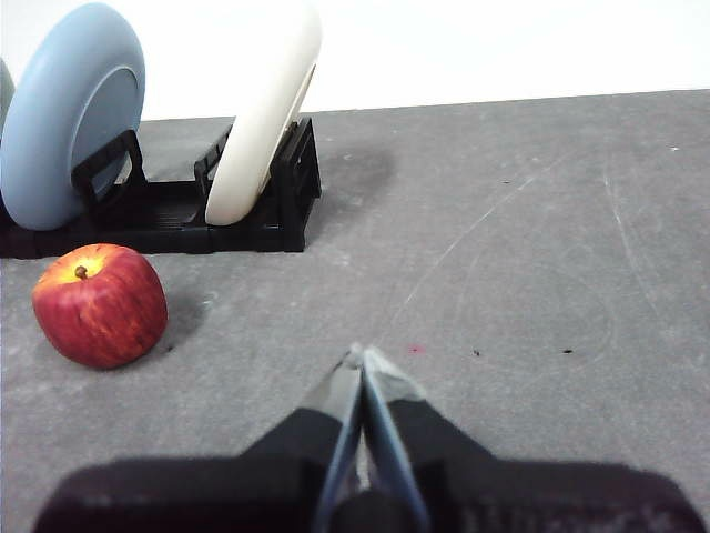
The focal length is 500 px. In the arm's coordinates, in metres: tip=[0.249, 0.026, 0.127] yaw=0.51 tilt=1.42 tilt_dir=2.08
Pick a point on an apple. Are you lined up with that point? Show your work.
Apple: pixel (100, 305)
Spot straight below the gripper: below the picture
Offset right in the picture ≈ -0.148 m
Offset up in the picture ≈ 0.130 m
Picture right, in the arm's axes = (cos(yaw), sin(yaw)) = (cos(0.51), sin(0.51)) = (0.873, 0.488)
Picture up, in the arm's axes = (-sin(yaw), cos(yaw)) = (-0.488, 0.873)
Move = offset right * picture right + offset up * picture up = -0.148 * (0.873, 0.488) + 0.130 * (-0.488, 0.873) = (-0.193, 0.041) m
New position = tip + move = (0.249, 0.026) + (-0.193, 0.041) = (0.056, 0.067) m
Distance to move = sqrt((-0.193)^2 + 0.041^2) = 0.197 m
Lined up (within 0.02 m)? 0.197 >= 0.02, so no
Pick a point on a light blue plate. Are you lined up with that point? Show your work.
Light blue plate: pixel (80, 91)
Spot straight below the gripper: below the picture
Offset right in the picture ≈ -0.205 m
Offset up in the picture ≈ 0.280 m
Picture right, in the arm's axes = (cos(yaw), sin(yaw)) = (cos(0.51), sin(0.51)) = (0.873, 0.488)
Picture up, in the arm's axes = (-sin(yaw), cos(yaw)) = (-0.488, 0.873)
Move = offset right * picture right + offset up * picture up = -0.205 * (0.873, 0.488) + 0.280 * (-0.488, 0.873) = (-0.316, 0.144) m
New position = tip + move = (0.249, 0.026) + (-0.316, 0.144) = (-0.067, 0.170) m
Distance to move = sqrt((-0.316)^2 + 0.144^2) = 0.347 m
Lined up (within 0.02 m)? 0.347 >= 0.02, so no
